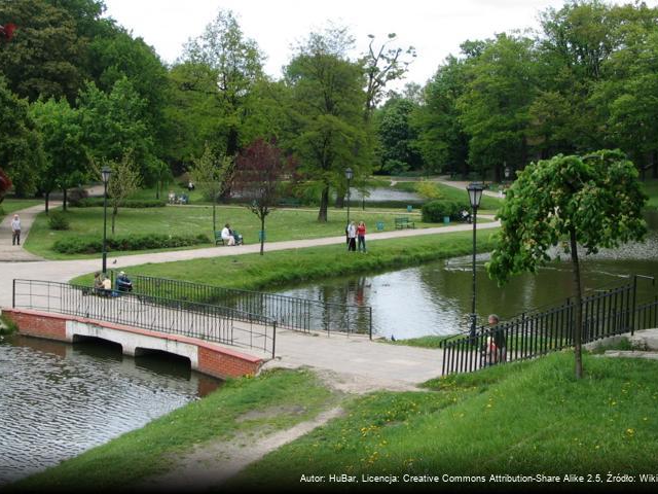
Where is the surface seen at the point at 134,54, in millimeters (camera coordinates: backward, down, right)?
(-68492, -16094, -16267)

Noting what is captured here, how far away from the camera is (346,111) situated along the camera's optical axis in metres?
53.8

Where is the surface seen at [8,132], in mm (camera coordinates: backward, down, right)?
(-43488, -6081, -16989)

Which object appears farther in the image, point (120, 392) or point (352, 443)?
point (120, 392)

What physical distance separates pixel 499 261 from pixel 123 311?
46.2 feet

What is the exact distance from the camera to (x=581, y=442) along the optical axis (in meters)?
9.68

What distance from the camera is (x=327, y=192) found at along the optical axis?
5381 centimetres

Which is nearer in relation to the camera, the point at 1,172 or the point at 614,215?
the point at 1,172

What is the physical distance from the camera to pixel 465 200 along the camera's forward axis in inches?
2544

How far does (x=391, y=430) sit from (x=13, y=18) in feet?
188

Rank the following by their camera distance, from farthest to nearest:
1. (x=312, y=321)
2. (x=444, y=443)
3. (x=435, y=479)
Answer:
1. (x=312, y=321)
2. (x=444, y=443)
3. (x=435, y=479)

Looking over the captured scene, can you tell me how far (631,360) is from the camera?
13366mm

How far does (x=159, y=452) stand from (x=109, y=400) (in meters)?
5.69

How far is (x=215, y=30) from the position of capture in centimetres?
7121

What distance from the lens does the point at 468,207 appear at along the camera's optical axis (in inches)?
2314

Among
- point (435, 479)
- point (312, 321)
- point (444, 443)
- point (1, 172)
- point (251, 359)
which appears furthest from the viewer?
point (312, 321)

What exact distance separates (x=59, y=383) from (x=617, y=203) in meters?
13.0

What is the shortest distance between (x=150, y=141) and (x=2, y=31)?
2043 inches

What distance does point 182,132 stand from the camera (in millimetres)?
71507

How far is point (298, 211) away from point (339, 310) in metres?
35.2

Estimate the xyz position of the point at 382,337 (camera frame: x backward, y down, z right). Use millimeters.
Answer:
(-23038, 2523, 1513)

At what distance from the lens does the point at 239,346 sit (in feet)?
64.5

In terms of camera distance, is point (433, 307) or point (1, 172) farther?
point (433, 307)
